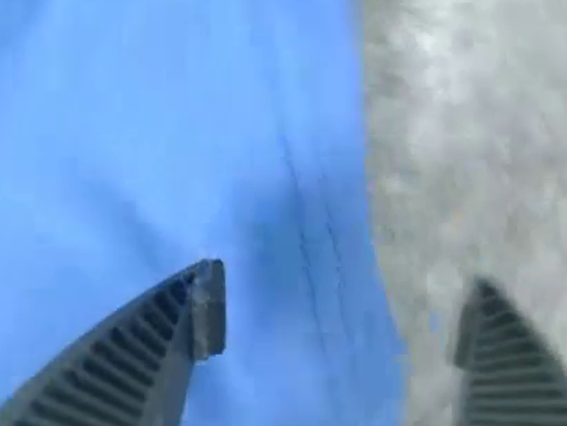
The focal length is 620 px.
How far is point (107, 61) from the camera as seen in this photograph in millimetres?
166

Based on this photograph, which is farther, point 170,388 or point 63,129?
point 63,129

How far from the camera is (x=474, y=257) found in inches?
7.85

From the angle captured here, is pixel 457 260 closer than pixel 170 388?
No

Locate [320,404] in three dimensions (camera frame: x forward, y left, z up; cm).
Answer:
(18.7, -1.1, -5.6)

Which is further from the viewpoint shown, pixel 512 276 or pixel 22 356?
pixel 512 276

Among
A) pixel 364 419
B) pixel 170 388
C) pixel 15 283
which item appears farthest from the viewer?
pixel 364 419

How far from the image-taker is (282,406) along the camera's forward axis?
17.9 centimetres

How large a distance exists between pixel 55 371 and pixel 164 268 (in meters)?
0.072

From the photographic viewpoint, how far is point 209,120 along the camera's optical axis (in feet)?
0.565

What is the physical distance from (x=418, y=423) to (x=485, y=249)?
0.059 metres

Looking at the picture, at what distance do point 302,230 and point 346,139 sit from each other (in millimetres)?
30

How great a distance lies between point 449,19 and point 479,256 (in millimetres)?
73

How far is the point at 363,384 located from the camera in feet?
0.648

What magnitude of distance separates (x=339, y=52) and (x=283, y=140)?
0.100 feet

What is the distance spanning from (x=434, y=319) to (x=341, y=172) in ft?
0.180

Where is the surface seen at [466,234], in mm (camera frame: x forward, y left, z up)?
(198, -56, -6)

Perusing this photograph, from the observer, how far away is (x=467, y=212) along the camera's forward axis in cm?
19.6

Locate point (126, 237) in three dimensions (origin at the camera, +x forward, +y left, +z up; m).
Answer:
(0.164, 0.042, -0.006)

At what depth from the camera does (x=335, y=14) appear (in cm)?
17.7

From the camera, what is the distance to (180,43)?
17.0 cm

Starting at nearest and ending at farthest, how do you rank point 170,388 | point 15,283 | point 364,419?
point 170,388
point 15,283
point 364,419

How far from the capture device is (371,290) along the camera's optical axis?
194 mm
